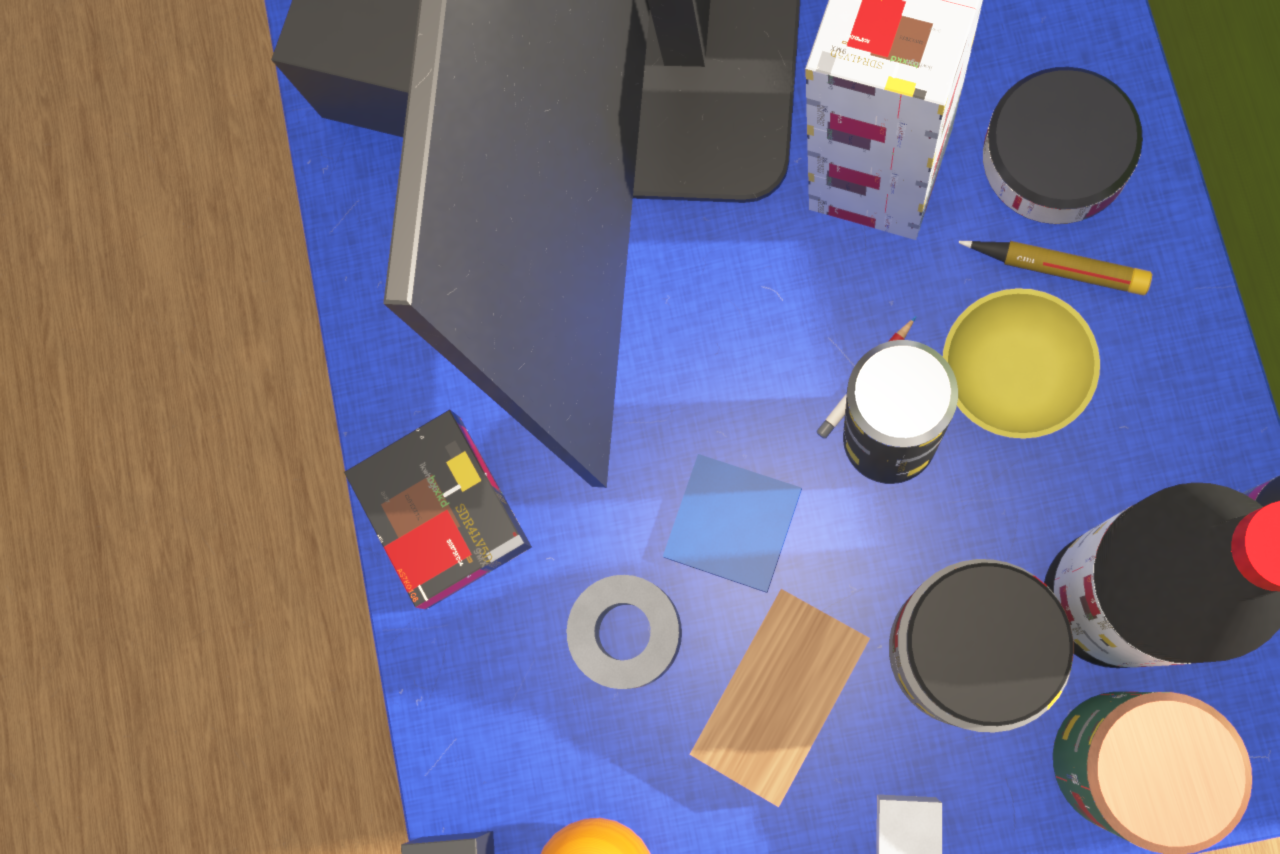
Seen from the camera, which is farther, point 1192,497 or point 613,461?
point 613,461

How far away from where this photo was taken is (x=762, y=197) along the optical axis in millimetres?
838

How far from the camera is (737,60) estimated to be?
2.790 ft

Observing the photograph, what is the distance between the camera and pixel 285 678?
177.6cm

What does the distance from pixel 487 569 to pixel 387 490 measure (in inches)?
2.90

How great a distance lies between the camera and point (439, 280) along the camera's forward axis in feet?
1.366

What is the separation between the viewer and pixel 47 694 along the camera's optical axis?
181.2 centimetres

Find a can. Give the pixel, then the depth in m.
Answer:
(897, 410), 0.675 m

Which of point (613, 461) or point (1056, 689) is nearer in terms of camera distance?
point (1056, 689)

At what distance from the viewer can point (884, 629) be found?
788 millimetres

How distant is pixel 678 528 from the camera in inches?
31.68

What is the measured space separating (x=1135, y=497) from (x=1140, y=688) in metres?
0.105

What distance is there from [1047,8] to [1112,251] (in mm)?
155

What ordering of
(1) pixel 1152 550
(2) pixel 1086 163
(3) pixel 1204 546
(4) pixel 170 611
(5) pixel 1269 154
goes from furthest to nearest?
1. (4) pixel 170 611
2. (5) pixel 1269 154
3. (2) pixel 1086 163
4. (1) pixel 1152 550
5. (3) pixel 1204 546

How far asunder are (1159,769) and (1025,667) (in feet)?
0.257

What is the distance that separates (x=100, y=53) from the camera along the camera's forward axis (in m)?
1.972

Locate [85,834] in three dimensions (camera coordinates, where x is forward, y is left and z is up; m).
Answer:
(1.772, 0.699, -0.514)

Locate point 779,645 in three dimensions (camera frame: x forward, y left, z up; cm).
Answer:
(76.4, -7.6, -11.9)
